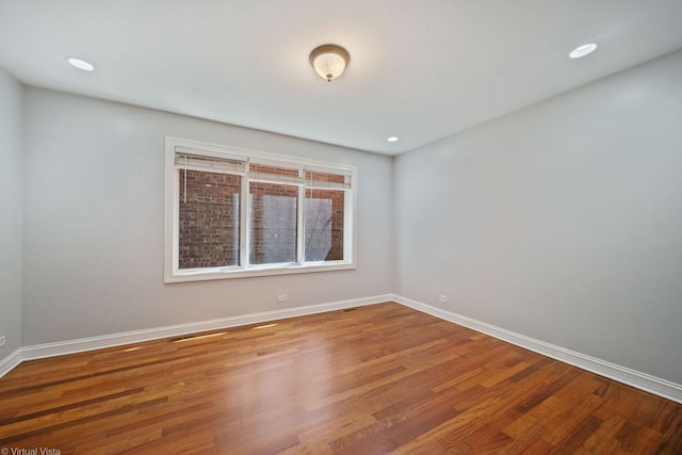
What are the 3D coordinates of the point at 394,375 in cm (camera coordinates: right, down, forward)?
(47, 130, 220)

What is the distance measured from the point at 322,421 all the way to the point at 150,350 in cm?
210

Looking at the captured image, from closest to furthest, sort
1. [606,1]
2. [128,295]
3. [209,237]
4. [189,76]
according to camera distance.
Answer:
[606,1], [189,76], [128,295], [209,237]

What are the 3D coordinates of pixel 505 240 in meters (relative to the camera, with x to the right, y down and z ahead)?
(1.94, 0.15, 2.96)

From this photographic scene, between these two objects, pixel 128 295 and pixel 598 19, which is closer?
pixel 598 19

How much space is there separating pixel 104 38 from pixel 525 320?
4.55m

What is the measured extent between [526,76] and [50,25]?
367 cm

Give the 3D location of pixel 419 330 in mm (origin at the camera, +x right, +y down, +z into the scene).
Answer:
(991, 1308, 3174)

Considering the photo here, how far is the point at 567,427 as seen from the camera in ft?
5.36

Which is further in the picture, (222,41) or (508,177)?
(508,177)

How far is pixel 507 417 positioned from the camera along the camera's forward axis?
1721 mm

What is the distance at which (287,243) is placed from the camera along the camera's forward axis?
3844 millimetres

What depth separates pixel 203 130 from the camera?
3.13 metres

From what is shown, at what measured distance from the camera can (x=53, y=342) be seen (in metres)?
2.50

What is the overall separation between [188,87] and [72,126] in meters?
1.29

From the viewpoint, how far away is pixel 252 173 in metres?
3.48

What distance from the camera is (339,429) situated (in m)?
1.59

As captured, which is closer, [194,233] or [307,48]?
[307,48]

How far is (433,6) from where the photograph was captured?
61.0 inches

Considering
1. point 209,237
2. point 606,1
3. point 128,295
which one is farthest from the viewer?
point 209,237

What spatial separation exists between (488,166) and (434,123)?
87 cm

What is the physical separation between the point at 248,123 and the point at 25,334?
3.11 meters

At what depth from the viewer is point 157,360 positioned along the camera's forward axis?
2.42 meters
